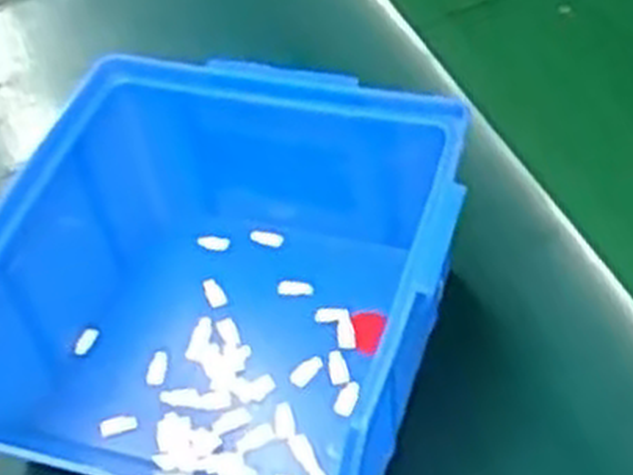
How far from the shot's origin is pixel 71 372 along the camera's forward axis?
0.367 metres

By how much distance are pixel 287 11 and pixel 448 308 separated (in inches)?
7.33

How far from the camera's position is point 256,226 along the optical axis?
39.4 cm

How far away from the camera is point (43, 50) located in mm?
490

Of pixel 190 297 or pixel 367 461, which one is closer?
pixel 367 461

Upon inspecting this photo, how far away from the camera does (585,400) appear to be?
1.119 ft

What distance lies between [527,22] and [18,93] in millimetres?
217

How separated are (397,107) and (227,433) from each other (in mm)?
108

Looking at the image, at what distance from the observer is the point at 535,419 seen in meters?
0.340

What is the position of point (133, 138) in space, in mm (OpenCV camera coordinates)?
(-59, -32, 378)

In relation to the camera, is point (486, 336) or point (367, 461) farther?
point (486, 336)

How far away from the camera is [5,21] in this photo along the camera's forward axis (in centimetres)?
50.8

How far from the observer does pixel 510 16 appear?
0.502 meters

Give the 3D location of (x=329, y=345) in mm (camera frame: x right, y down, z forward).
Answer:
(4, 33, 358)

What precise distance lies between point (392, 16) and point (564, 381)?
19.1 centimetres

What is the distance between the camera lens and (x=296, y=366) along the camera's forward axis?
354 mm

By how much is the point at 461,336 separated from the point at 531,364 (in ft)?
0.077

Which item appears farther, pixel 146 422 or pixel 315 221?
pixel 315 221

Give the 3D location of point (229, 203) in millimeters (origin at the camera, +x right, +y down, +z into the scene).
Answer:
(-29, -12, 391)

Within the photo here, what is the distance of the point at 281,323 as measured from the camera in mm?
365

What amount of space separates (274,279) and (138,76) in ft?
0.257
